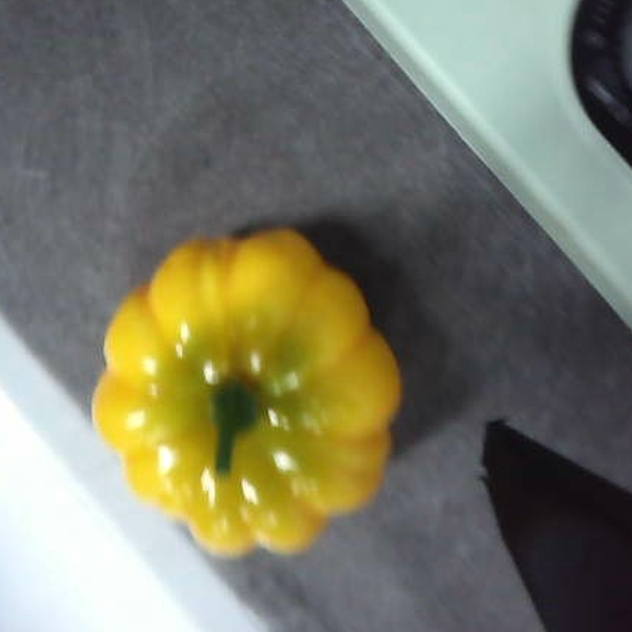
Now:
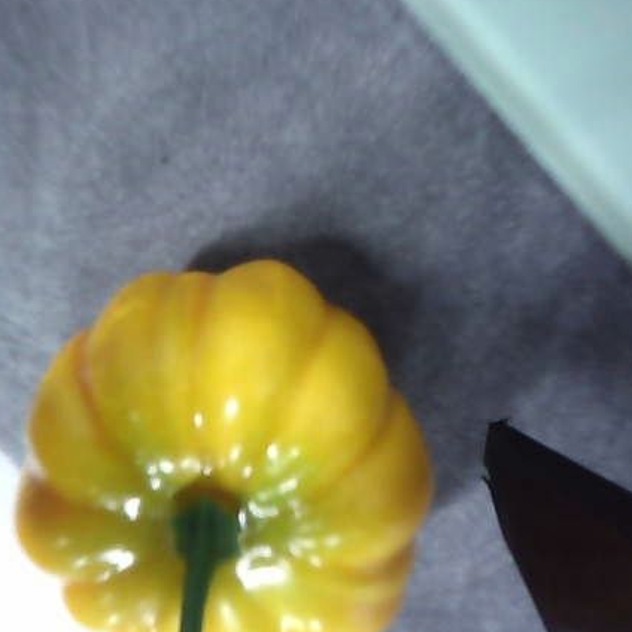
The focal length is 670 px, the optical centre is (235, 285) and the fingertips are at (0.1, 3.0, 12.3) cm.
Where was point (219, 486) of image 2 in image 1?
[244, 376]
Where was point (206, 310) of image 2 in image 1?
[235, 258]
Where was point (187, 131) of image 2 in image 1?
[223, 142]
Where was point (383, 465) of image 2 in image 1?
[362, 367]
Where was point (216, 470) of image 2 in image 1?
[242, 365]
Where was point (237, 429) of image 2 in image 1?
[257, 338]
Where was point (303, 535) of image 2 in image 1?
[302, 411]
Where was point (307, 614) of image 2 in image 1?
[309, 477]
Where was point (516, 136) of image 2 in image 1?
[467, 144]
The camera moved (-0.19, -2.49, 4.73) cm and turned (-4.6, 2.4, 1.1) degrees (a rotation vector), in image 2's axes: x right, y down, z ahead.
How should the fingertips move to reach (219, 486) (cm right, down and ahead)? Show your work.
Same point in image 1: (244, 376)
Lens distortion: small
Corrected for the turn = (244, 376) rotated by (4.6, -2.4, -1.1) degrees = (217, 322)
Parallax in y = 322 − 486 = -164 px
Pixels from centre = 322 − 285 = 37 px
Depth = (focal length × move down − pixels from centre × move ahead) ÷ parallax = (670 × (-2.49) − 37 × 4.73) ÷ (-164) = (-1668.3 − 175.01) ÷ (-164) = -1843.31 ÷ (-164) = 11.2 cm
Right of the camera = (x − centre x) × depth ÷ focal length = (219 − 235) × 11.2 ÷ 670 = -0.3 cm
Down from the camera = (y − centre y) × depth ÷ focal length = (486 − 285) × 11.2 ÷ 670 = 3.4 cm
From the fingertips = (right, down, depth) − fingertips = (-0.3, 3.4, 11.2) − (0.1, 3.0, 12.3) = (-0.4, 0.4, -1.1) cm
Between the fingers? yes
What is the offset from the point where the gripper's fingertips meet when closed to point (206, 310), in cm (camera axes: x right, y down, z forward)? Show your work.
Same point in image 1: (235, 258)
Lens distortion: small
Corrected for the turn = (235, 258) rotated by (4.6, -2.4, -1.1) degrees = (206, 204)
Parallax in y = 204 − 310 = -106 px
Pixels from centre = 204 − 285 = -81 px
Depth = (focal length × move down − pixels from centre × move ahead) ÷ parallax = (670 × (-2.49) − (-81) × 4.73) ÷ (-106) = (-1668.3 − (-383.13)) ÷ (-106) = -1285.17 ÷ (-106) = 12.1 cm
Right of the camera = (x − centre x) × depth ÷ focal length = (206 − 235) × 12.1 ÷ 670 = -0.5 cm
Down from the camera = (y − centre y) × depth ÷ focal length = (310 − 285) × 12.1 ÷ 670 = 0.5 cm
From the fingertips = (right, down, depth) − fingertips = (-0.5, 0.5, 12.1) − (0.1, 3.0, 12.3) = (-0.6, -2.5, -0.2) cm
Between the fingers? no
